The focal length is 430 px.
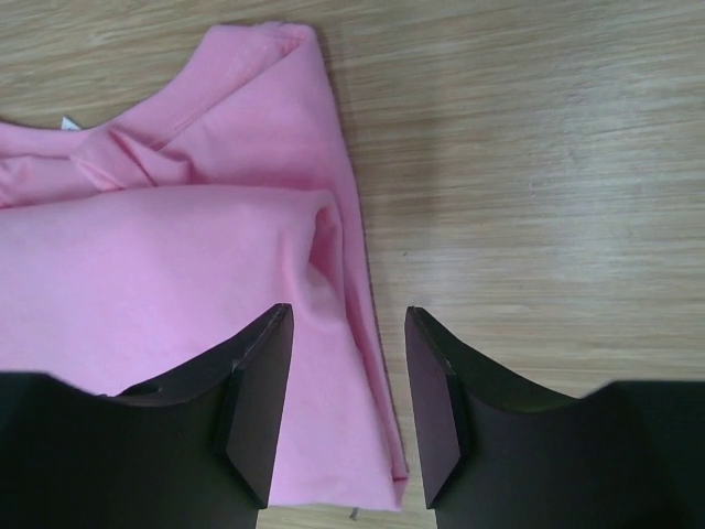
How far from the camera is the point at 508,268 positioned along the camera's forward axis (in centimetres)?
18.5

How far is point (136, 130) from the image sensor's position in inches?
7.59

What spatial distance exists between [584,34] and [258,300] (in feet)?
0.519

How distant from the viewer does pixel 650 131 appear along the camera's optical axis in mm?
152

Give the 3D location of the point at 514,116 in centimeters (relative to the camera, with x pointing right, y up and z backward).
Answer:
(6.0, 5.5, -16.0)

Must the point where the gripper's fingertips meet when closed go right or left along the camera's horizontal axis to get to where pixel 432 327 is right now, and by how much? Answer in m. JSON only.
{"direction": "right", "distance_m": 0.024}

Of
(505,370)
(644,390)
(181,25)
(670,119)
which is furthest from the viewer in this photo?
(181,25)

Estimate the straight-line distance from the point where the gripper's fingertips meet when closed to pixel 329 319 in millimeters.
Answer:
39

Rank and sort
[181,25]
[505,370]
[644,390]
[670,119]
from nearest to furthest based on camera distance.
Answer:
[644,390], [505,370], [670,119], [181,25]

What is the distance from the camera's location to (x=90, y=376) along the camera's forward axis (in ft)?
0.762

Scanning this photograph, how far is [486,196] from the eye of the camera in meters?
0.175

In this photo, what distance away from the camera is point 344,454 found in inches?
8.62

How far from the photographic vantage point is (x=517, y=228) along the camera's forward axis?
0.177 metres

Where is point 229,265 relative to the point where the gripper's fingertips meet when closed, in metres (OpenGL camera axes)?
(-0.050, 0.018, -0.034)

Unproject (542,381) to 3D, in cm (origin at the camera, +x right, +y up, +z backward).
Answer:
(9.0, -5.6, -20.5)

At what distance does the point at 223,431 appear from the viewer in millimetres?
73

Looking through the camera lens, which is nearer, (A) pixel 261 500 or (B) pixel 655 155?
(A) pixel 261 500

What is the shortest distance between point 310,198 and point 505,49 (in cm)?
8.9

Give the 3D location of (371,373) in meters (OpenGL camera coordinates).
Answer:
(0.009, -0.055, -0.218)

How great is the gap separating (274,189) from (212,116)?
42mm

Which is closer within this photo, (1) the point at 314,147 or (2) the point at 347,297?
(1) the point at 314,147

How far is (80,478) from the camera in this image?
0.041 meters

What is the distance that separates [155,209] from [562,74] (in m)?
0.166

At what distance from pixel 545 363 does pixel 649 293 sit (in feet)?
0.173

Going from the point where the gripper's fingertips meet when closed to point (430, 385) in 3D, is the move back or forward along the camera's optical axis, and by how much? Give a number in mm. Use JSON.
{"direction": "back", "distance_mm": 49}

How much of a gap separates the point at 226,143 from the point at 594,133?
0.145 m
